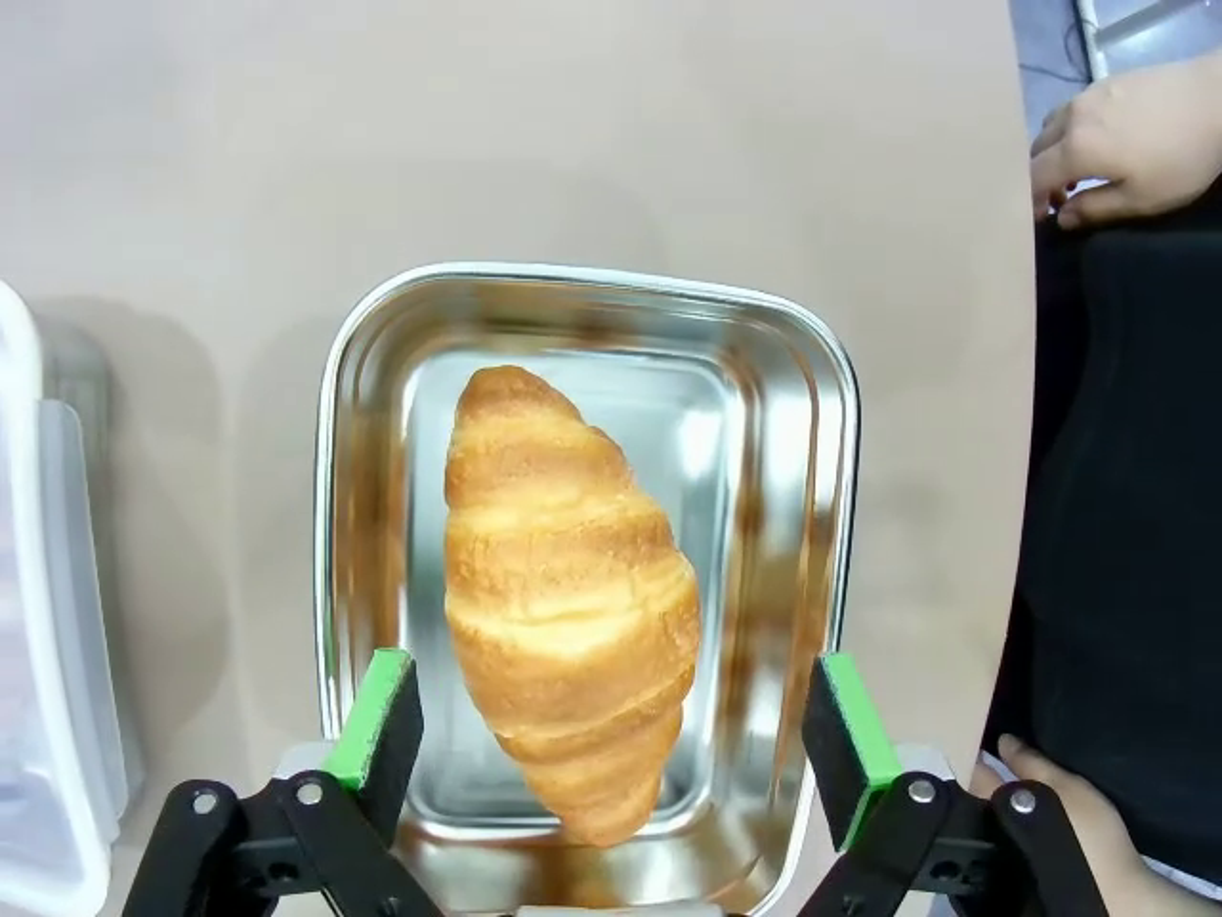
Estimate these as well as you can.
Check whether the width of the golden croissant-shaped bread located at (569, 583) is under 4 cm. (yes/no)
no
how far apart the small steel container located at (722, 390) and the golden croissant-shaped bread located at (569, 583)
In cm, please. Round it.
approx. 8 cm
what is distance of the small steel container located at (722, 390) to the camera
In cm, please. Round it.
approx. 20 cm
